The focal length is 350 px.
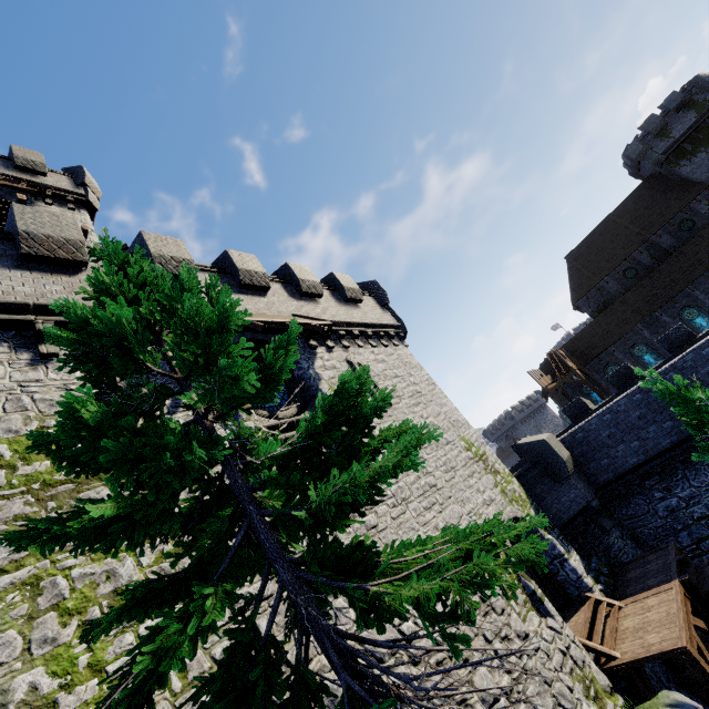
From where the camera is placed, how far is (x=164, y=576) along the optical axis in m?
4.14

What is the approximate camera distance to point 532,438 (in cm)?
1727

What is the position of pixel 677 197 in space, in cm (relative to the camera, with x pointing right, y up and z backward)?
(3254, 1579, -3572)

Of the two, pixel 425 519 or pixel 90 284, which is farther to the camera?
pixel 425 519

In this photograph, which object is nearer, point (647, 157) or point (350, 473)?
point (350, 473)

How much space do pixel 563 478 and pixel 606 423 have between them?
343cm

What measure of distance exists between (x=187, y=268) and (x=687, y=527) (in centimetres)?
2147

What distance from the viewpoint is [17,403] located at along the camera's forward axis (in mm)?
6828

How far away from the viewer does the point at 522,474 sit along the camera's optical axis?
16281mm

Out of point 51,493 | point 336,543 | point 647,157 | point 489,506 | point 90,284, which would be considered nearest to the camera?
point 336,543

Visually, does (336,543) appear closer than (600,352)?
Yes

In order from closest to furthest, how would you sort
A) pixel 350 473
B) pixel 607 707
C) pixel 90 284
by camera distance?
pixel 350 473 → pixel 90 284 → pixel 607 707

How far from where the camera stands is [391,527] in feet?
32.5

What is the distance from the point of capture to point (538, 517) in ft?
10.7

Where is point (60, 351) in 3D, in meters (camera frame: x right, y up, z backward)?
(-6.67, 0.06, -8.04)

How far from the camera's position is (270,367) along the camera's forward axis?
16.4 ft

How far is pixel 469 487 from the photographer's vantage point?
43.9 feet

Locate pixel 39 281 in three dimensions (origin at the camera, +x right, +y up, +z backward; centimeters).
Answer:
(-759, 175, -854)

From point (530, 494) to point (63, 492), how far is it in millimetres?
16659

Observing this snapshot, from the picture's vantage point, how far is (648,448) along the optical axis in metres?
15.6

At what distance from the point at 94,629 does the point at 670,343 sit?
2421cm

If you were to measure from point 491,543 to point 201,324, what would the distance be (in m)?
3.77

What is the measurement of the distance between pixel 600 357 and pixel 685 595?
31.6m
